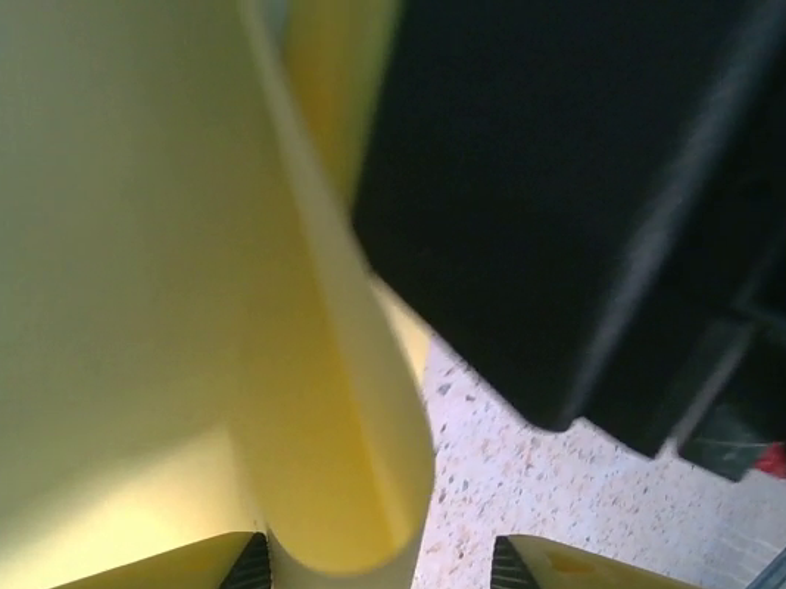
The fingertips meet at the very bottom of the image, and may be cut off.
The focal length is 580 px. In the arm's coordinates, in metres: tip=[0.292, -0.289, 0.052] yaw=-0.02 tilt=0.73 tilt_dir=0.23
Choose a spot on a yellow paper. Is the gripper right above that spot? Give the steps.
Yellow paper: at (190, 374)
Spot straight below the gripper: (256, 467)
Offset right in the picture ≈ -0.012 m
Offset up in the picture ≈ 0.024 m
Picture right, in the arm's axes = (cos(yaw), sin(yaw)) = (cos(-0.02), sin(-0.02)) = (1.000, -0.020)
Picture up, in the arm's axes = (-sin(yaw), cos(yaw)) = (0.020, 1.000)
Move = offset right × picture right + offset up × picture up = -0.012 × (1.000, -0.020) + 0.024 × (0.020, 1.000) = (-0.012, 0.024) m
Target = tip + move = (0.292, -0.289) + (-0.012, 0.024) = (0.280, -0.265) m
Length of the move = √((-0.012)² + 0.024²) = 0.027 m
Lined up (within 0.02 m)? 0.027 ≥ 0.02, so no
